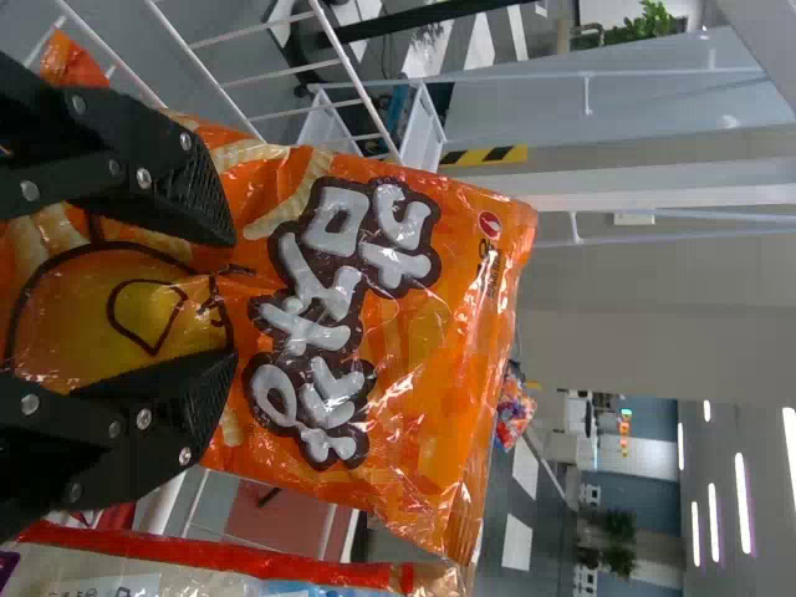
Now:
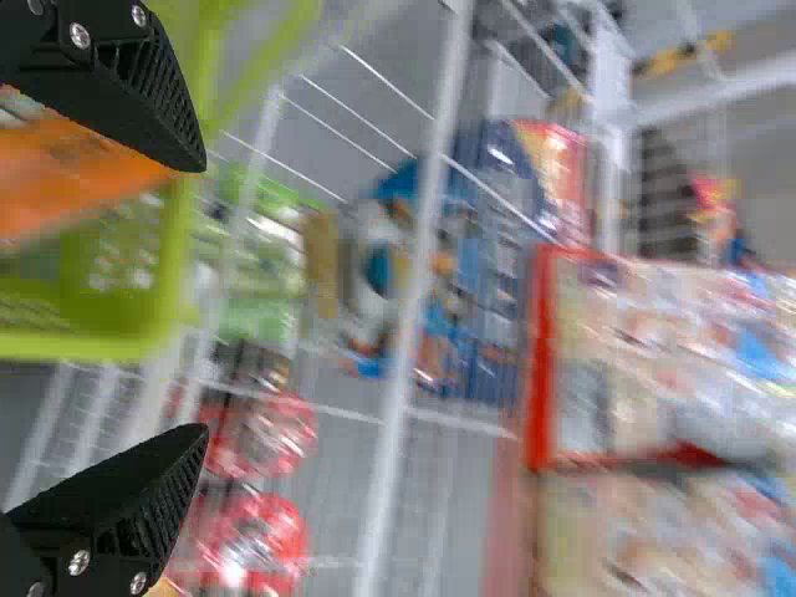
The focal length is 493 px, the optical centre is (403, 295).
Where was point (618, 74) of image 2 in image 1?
[429, 156]
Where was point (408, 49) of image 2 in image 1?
[207, 57]
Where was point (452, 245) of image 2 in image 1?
out of view
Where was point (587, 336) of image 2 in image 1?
out of view
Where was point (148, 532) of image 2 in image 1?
on the gripper
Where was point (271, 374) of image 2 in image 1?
out of view
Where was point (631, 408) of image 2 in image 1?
out of view
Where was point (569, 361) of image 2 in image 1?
out of view
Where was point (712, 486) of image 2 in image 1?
out of view
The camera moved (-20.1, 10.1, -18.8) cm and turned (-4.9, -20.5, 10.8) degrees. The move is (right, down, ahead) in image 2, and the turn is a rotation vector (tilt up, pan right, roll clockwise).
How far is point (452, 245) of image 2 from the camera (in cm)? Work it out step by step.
Match in image 1: out of view, so can't triangulate
Depth ≈ 45.5 cm
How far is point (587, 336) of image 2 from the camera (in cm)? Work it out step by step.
Match in image 1: out of view, so can't triangulate
Depth ≈ 34.2 cm
